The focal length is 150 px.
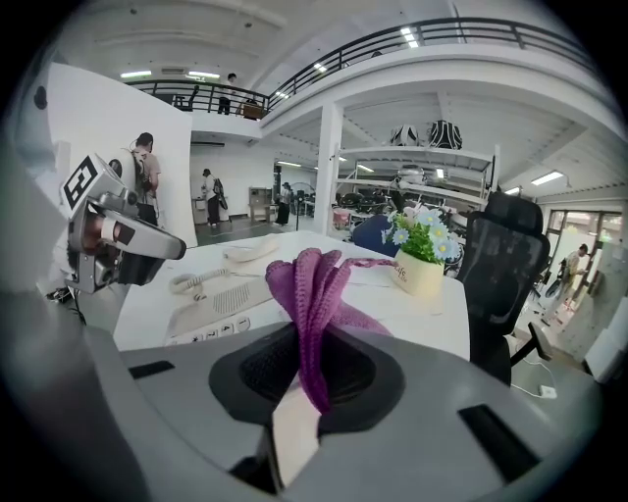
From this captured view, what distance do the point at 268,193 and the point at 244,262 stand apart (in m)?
5.300

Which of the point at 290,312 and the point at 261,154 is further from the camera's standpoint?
the point at 261,154

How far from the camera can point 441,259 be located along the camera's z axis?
0.755ft

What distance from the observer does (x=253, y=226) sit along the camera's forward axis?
3925 mm

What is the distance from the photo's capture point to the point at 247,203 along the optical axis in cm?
475.8

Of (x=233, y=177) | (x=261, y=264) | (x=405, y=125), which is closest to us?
(x=261, y=264)

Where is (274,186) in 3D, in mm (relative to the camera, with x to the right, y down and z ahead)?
(-1389, -2267, 5099)

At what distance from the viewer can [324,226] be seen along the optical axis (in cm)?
232.0

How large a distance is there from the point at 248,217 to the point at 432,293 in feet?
18.028

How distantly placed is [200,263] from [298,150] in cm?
547.5

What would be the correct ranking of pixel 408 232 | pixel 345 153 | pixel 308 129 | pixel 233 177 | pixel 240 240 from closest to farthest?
pixel 408 232, pixel 240 240, pixel 345 153, pixel 308 129, pixel 233 177

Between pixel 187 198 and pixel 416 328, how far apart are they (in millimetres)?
2648

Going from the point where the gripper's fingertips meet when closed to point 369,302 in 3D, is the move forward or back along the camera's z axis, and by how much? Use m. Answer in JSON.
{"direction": "forward", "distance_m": 0.151}

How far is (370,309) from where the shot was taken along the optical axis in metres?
0.240

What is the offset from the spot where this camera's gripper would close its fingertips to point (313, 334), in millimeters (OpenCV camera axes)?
(8, 2, -21)

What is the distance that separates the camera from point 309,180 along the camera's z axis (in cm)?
549.1

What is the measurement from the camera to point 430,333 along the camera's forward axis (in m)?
0.180

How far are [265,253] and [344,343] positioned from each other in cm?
39.2

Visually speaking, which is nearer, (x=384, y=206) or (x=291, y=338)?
(x=291, y=338)

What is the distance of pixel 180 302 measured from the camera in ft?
0.649

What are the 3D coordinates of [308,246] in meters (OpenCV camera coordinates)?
(-0.013, -0.007, 0.539)

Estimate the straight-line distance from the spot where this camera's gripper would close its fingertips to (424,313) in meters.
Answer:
0.256

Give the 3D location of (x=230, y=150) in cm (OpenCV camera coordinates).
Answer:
(-253.8, -303.9, 373.9)

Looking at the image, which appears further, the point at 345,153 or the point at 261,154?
the point at 261,154

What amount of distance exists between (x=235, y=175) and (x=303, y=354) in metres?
5.334

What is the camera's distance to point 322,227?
234.1 centimetres

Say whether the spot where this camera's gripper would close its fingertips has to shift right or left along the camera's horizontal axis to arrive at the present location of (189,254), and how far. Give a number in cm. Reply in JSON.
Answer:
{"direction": "left", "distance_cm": 37.8}
